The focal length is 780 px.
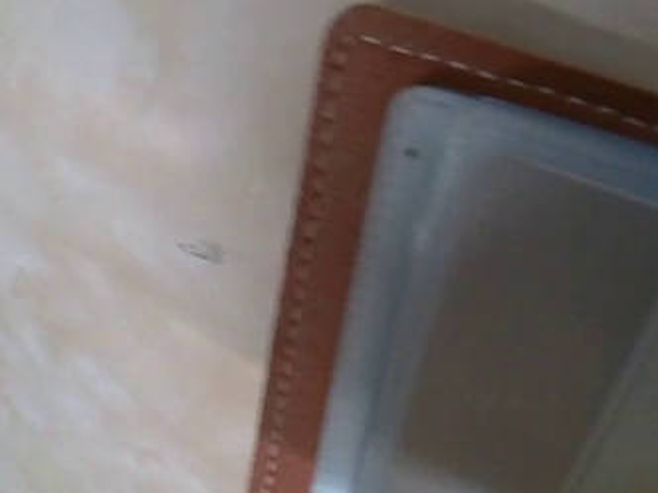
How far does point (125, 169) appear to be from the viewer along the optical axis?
115mm

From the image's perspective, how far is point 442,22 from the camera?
85 millimetres

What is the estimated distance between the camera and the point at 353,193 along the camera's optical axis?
9.3cm

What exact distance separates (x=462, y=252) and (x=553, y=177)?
0.01m

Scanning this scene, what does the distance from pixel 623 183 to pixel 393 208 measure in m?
0.03

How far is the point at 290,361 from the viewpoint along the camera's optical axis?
0.11 meters

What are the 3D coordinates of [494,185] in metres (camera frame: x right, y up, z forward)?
(0.017, 0.006, 0.078)

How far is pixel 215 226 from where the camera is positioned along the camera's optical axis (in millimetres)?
111

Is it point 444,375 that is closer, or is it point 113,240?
point 444,375

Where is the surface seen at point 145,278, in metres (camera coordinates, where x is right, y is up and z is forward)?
(-0.028, -0.005, 0.121)

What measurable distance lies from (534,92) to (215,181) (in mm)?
46

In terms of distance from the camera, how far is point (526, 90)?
0.264 feet

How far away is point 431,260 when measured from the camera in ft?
0.28

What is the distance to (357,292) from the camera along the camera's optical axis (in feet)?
0.31

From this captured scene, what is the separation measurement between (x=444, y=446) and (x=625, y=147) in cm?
4.1

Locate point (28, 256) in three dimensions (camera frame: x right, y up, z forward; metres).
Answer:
(-0.050, -0.002, 0.133)

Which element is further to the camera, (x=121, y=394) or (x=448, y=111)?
(x=121, y=394)

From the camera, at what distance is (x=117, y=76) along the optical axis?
0.11 m

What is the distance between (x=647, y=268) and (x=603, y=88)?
1.9 cm
